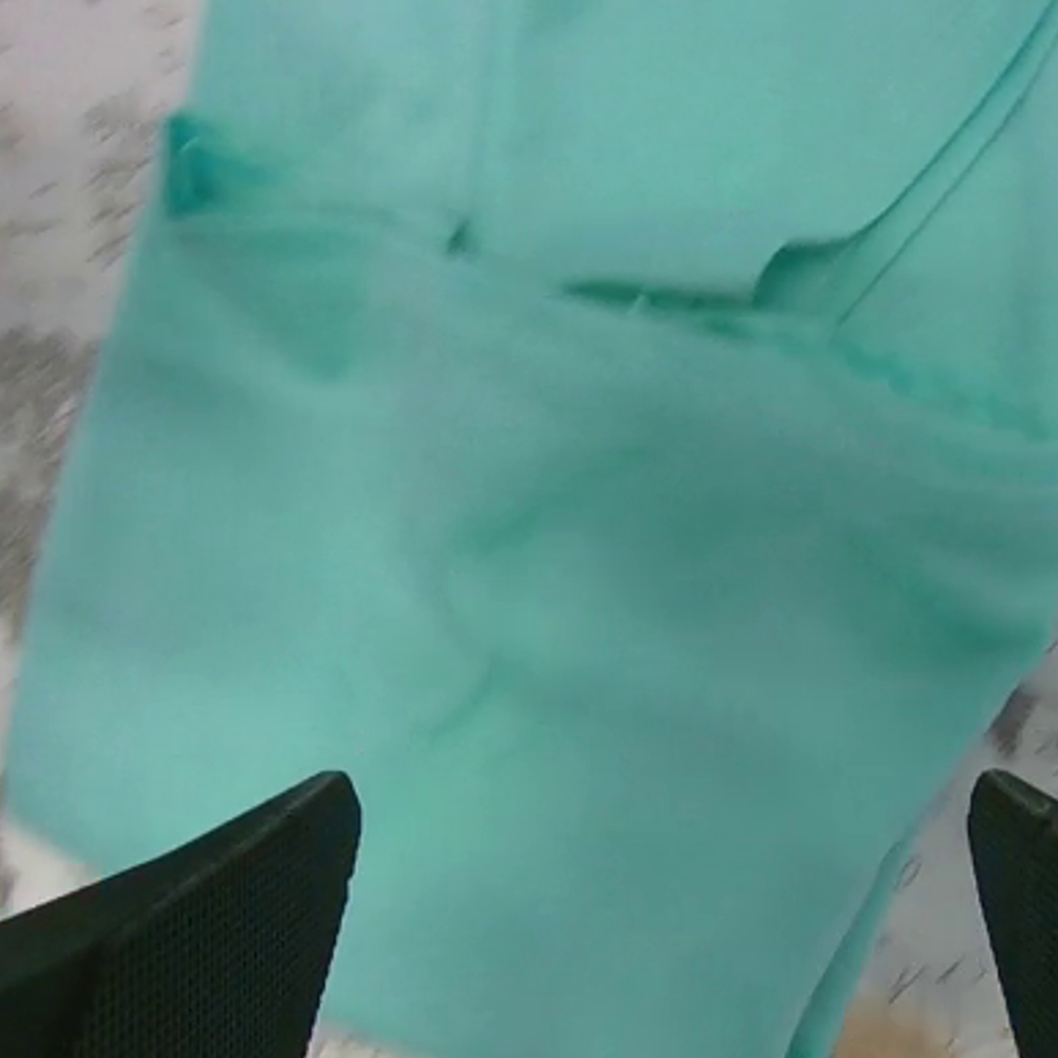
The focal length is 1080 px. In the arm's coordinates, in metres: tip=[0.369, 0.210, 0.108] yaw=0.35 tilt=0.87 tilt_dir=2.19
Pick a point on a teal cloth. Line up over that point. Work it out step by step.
Teal cloth: at (649, 597)
Going straight down, the gripper lands at: (787, 731)
Gap right in the picture ≈ -0.030 m
Gap up in the picture ≈ 0.028 m
Picture right, in the arm's axes = (cos(yaw), sin(yaw)) = (cos(0.35), sin(0.35)) = (0.939, 0.343)
Picture up, in the arm's axes = (-sin(yaw), cos(yaw)) = (-0.343, 0.939)
Move = gap right × picture right + gap up × picture up = -0.030 × (0.939, 0.343) + 0.028 × (-0.343, 0.939) = (-0.038, 0.016) m
New position = tip + move = (0.369, 0.210) + (-0.038, 0.016) = (0.331, 0.226) m
Distance to move = √((-0.038)² + 0.016²) = 0.041 m
Lined up before the move (within 0.02 m)? 0.041 ≥ 0.02, so no
